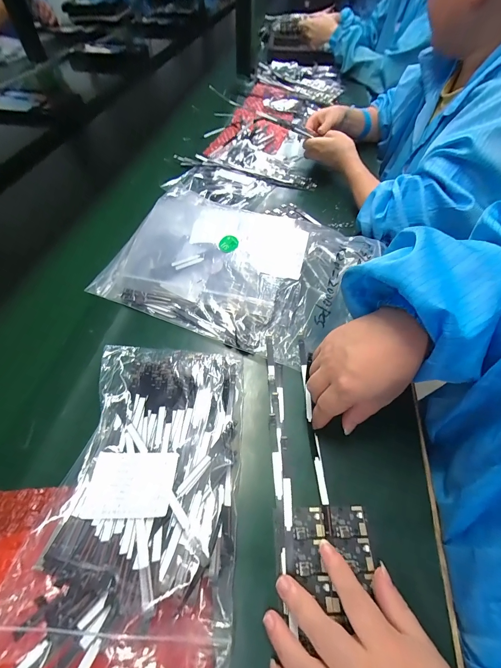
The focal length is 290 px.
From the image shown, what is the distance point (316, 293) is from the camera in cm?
38.7

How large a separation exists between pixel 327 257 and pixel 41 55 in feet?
4.251

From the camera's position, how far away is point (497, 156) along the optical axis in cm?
34.8

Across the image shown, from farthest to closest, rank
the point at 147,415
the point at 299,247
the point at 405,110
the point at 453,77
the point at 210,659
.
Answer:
the point at 405,110, the point at 453,77, the point at 299,247, the point at 147,415, the point at 210,659

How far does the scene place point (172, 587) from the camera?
0.190 metres

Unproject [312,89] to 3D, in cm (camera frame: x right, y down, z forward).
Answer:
(17.9, -70.8, 84.3)

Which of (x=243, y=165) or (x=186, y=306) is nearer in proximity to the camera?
(x=186, y=306)

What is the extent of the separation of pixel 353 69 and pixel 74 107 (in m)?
1.044

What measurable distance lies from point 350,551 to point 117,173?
5.571ft

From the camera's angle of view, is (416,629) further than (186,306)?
No

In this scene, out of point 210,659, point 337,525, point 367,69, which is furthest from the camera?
point 367,69

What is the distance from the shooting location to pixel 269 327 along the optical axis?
0.340m

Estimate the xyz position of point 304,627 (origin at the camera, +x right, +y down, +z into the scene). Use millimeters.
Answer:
(36, 196, 194)

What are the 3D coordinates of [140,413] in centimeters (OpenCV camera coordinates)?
(-10.9, 7.8, 28.8)

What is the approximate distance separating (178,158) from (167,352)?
0.450 meters

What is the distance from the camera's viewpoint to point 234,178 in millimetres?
547

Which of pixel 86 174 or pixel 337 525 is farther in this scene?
pixel 86 174

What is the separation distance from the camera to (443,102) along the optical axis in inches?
17.75

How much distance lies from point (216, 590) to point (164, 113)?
1.686 metres

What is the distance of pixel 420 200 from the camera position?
15.72 inches

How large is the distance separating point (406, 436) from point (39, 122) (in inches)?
41.93

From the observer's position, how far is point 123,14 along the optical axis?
4.627ft

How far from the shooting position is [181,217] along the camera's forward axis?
0.402 m
